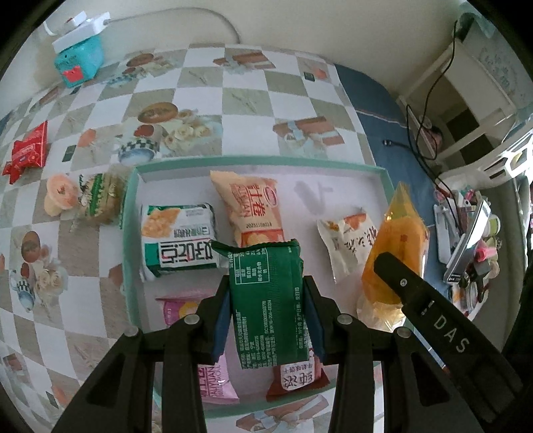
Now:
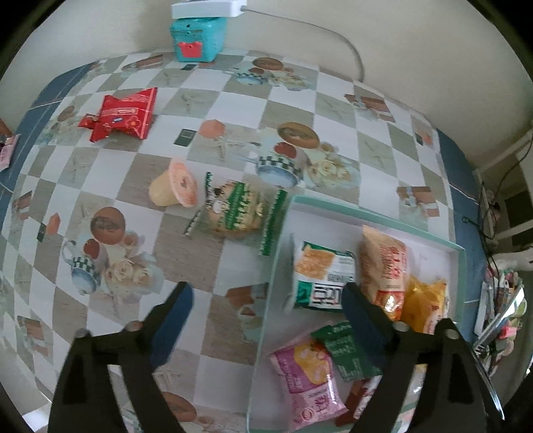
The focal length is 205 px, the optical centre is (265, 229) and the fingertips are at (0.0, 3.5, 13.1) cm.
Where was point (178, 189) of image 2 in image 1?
[56, 197]
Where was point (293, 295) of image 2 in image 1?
[143, 259]
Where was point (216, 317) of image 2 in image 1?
[107, 299]
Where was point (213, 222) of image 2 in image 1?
[83, 214]
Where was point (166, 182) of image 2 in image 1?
[47, 194]
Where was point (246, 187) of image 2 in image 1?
[103, 175]
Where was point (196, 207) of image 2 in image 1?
[76, 207]
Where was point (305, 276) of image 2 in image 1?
[151, 238]
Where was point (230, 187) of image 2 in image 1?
[92, 181]
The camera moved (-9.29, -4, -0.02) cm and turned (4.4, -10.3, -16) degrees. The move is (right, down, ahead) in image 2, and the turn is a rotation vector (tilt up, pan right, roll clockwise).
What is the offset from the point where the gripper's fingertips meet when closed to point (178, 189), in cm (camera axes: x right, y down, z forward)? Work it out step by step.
Match in image 1: (56, 197)
Lens distortion: too large to triangulate
Estimated depth ≈ 15.3 cm
Right of the camera ≈ -7.1 cm
Down from the camera ≈ -3.2 cm
From the fingertips = (right, down, depth) - fingertips = (-7.1, -3.2, 15.3) - (0.0, 3.5, 13.1) = (-7.1, -6.7, 2.2) cm
Between the fingers? no
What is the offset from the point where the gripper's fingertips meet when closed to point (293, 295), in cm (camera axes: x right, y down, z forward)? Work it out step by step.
Match in image 1: (143, 259)
Lens distortion: too large to triangulate
Estimated depth ≈ 14.8 cm
Right of the camera ≈ 2.1 cm
Down from the camera ≈ 5.0 cm
From the fingertips = (right, down, depth) - fingertips = (2.1, 5.0, 14.8) - (0.0, 3.5, 13.1) = (2.1, 1.5, 1.7) cm
Between the fingers? no
